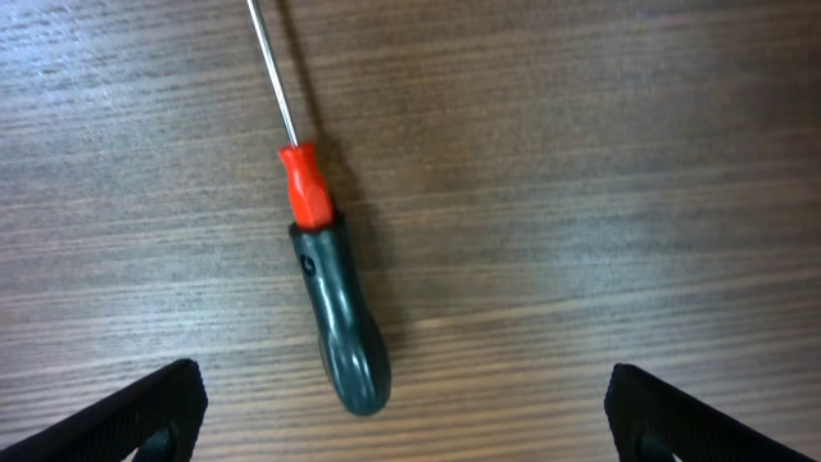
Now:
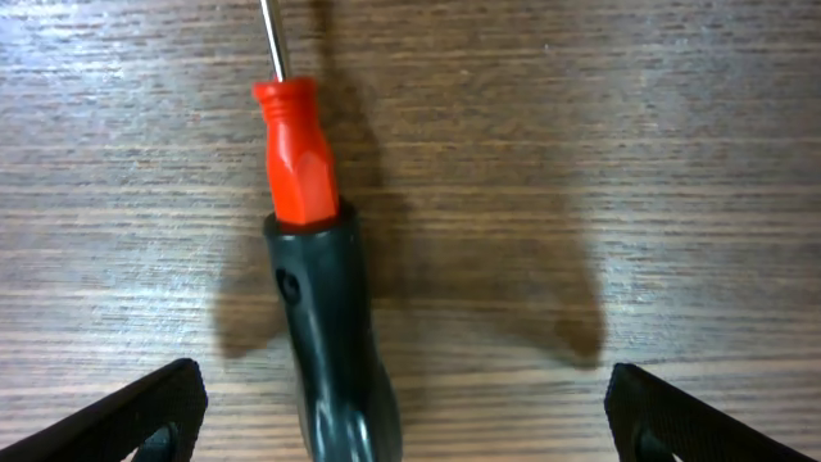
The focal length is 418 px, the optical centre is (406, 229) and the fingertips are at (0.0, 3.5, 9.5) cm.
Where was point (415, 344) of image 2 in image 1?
[392, 301]
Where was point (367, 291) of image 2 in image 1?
[354, 268]
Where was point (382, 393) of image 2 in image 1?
[372, 334]
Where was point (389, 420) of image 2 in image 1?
[379, 350]
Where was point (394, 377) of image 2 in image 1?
[382, 326]
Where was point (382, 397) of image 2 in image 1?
[373, 336]
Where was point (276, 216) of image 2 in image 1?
[296, 224]
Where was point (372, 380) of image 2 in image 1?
[364, 324]
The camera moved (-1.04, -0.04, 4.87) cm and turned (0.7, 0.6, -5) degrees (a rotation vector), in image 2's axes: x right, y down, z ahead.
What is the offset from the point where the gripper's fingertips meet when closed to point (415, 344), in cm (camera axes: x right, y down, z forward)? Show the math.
Same point in image 1: (392, 301)
Lens distortion: small
With the camera's turn undone = (392, 301) rotated by (-0.7, -0.6, 5) degrees = (381, 305)
Shift in y = 305 - 344 = -39 px
Pixels from centre = 305 - 229 = 76 px
Depth = (focal length * move down - pixels from centre * move ahead) / shift = (418 * (-0.04) - 76 * 4.87) / (-39) = (-16.72 - 370.12) / (-39) = -386.84 / (-39) = 9.9 cm
Right of the camera = (x - centre x) * depth / focal length = (415 - 406) * 9.9 / 418 = 0.2 cm
Down from the camera = (y - centre y) * depth / focal length = (344 - 229) * 9.9 / 418 = 2.7 cm
From the fingertips = (right, down, depth) - fingertips = (0.2, 2.7, 9.9) - (0.0, 3.5, 9.5) = (0.2, -0.8, 0.4) cm
Would the fingertips close on that exact spot? maybe
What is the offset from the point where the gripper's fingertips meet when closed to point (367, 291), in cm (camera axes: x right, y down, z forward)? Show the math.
Same point in image 1: (354, 268)
Lens distortion: small
With the camera's turn undone = (354, 268) rotated by (-0.7, -0.6, 5) degrees = (346, 268)
Shift in y = 268 - 291 = -23 px
Pixels from centre = 268 - 229 = 39 px
Depth = (focal length * move down - pixels from centre * move ahead) / shift = (418 * (-0.04) - 39 * 4.87) / (-23) = (-16.72 - 189.93) / (-23) = -206.65 / (-23) = 9.0 cm
Right of the camera = (x - centre x) * depth / focal length = (367 - 406) * 9.0 / 418 = -0.8 cm
Down from the camera = (y - centre y) * depth / focal length = (291 - 229) * 9.0 / 418 = 1.3 cm
From the fingertips = (right, down, depth) - fingertips = (-0.8, 1.3, 9.0) - (0.0, 3.5, 9.5) = (-0.8, -2.2, -0.5) cm
Would the fingertips close on that exact spot? no
